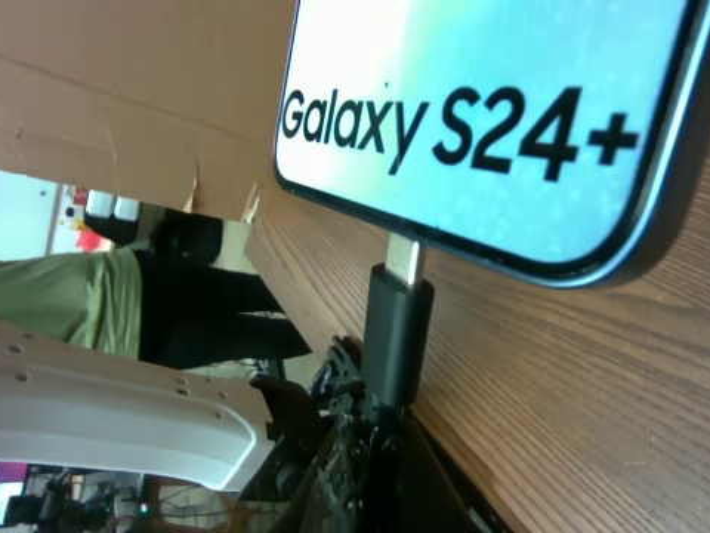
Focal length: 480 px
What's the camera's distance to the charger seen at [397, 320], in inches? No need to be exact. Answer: Depth: 3 inches.
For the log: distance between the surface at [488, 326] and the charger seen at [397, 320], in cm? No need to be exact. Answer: The distance is about 32 centimetres.
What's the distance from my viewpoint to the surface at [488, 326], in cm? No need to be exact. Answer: I'd say 39 centimetres.
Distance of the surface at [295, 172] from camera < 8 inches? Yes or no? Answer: Yes
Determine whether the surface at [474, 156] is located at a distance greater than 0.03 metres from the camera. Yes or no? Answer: Yes
